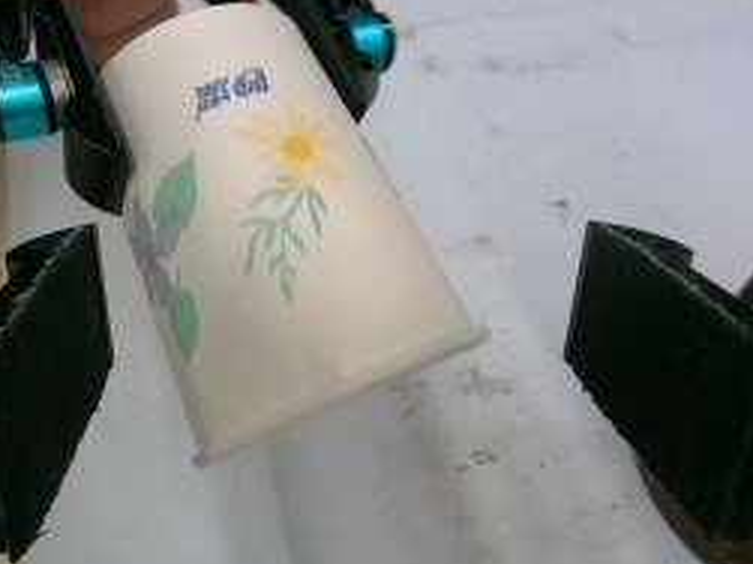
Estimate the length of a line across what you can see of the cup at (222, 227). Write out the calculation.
Actual size ~ 5.2 cm
Edge pixels: (140, 264), (375, 159)
Size in the image = sqrt((375 - 140)**2 + (264 - 159)**2) = 257 px
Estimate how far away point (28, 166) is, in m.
0.323
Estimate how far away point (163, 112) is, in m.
0.128
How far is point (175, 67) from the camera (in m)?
0.129
